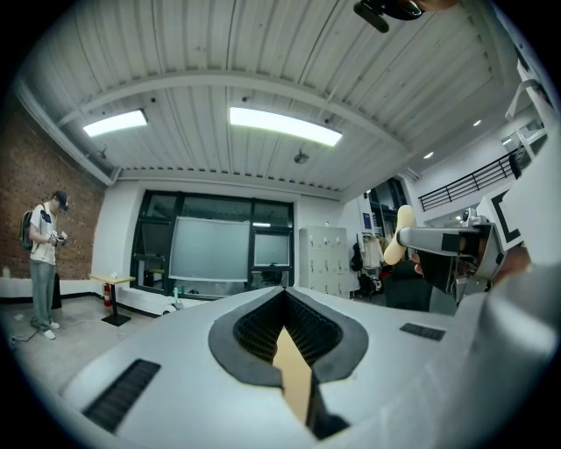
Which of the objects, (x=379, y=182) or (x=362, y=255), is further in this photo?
(x=362, y=255)

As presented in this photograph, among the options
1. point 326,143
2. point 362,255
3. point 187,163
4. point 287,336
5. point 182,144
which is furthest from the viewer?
point 362,255

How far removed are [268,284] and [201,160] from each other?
2716 mm

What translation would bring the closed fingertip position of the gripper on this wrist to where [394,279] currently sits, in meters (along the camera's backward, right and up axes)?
(-0.898, 1.088, -0.500)

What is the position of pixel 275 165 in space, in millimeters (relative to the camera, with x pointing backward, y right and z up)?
(-2265, -122, 1049)

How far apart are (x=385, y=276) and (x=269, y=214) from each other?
2431 millimetres

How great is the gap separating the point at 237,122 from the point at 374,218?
15.486ft

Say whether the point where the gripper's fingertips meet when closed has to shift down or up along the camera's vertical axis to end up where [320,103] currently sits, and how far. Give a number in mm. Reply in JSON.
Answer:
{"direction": "up", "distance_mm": 1205}

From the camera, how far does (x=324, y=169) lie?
92.12 inches

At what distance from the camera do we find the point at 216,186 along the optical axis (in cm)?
239.2

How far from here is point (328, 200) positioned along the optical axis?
309.8 cm

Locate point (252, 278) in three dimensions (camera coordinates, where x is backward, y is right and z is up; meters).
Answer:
(-2.480, -0.608, -1.106)

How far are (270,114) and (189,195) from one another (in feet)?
8.232

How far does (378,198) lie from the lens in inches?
160.81

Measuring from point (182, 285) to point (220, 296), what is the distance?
0.809 metres

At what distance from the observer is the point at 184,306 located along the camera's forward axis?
1.713 meters

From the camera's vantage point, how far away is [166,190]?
235.3 cm

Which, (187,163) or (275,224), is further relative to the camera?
(275,224)

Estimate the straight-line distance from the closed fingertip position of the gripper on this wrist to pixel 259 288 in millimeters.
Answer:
2747

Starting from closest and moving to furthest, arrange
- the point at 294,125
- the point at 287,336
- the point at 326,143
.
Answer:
the point at 287,336, the point at 294,125, the point at 326,143

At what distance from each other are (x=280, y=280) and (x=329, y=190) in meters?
2.355

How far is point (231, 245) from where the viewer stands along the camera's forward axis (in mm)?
2515

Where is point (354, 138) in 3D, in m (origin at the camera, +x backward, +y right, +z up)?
(-1.556, 1.032, 1.220)

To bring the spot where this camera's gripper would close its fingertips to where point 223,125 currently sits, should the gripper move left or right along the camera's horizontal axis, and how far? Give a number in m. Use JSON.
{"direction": "left", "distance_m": 0.768}

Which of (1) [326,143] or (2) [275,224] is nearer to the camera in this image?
(1) [326,143]

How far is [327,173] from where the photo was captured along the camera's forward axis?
2.442 meters

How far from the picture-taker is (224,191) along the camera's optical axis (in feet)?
8.491
